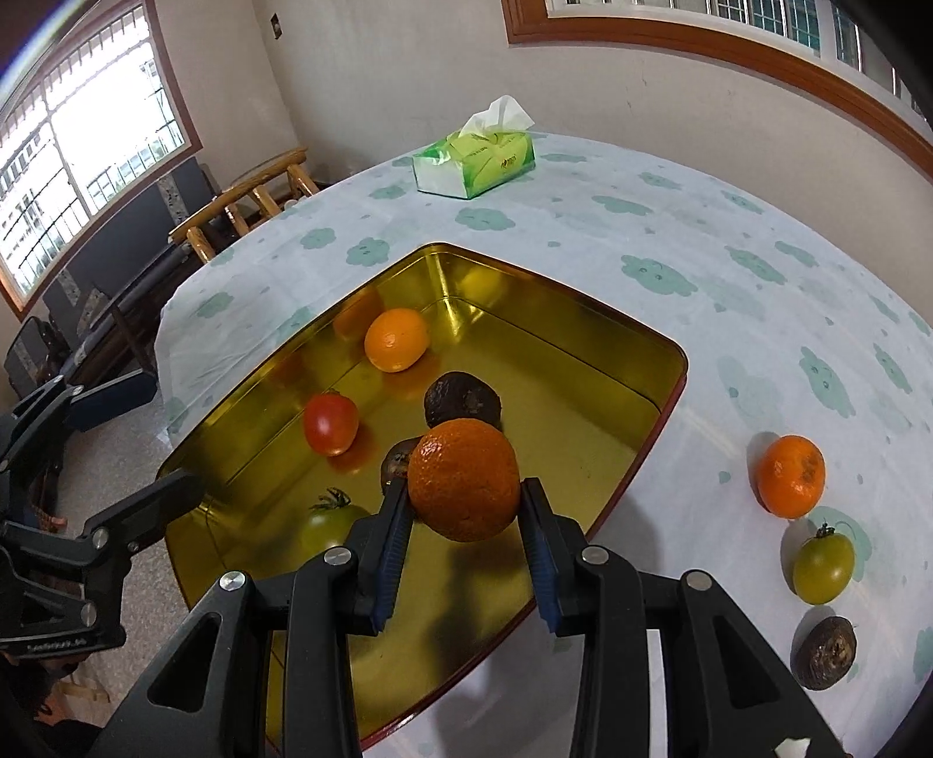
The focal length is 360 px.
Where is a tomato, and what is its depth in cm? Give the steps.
Pixel: (332, 417)
Edges: (331, 391), (331, 456)
Size in the image = 456 - 391 = 65 px
Actual size ~ 3.4 cm
Depth = focal length * actual size / size in the image = 360 * 3.4 / 65 = 18.8 cm
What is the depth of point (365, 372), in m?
0.223
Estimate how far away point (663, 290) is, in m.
0.230
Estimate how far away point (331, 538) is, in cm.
13.3
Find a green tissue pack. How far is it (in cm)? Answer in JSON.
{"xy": [490, 151], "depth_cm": 34.4}
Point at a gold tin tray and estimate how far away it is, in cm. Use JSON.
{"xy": [588, 385], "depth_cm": 18.9}
